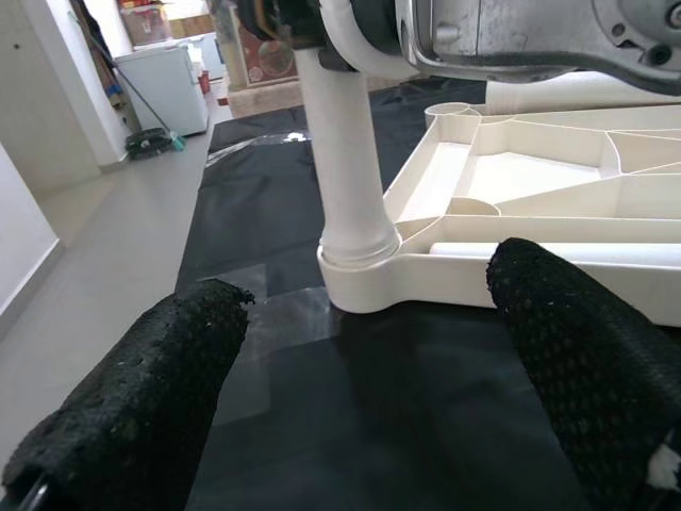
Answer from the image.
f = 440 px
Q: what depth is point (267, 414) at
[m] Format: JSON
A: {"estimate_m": 0.234}
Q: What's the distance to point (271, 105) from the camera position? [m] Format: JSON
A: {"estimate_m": 1.082}
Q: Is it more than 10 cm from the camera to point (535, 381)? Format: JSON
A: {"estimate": false}
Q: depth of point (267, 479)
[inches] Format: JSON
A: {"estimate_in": 8.0}
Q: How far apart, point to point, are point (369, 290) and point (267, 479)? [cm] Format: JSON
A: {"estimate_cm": 11.9}
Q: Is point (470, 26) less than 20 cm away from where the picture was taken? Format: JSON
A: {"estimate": true}
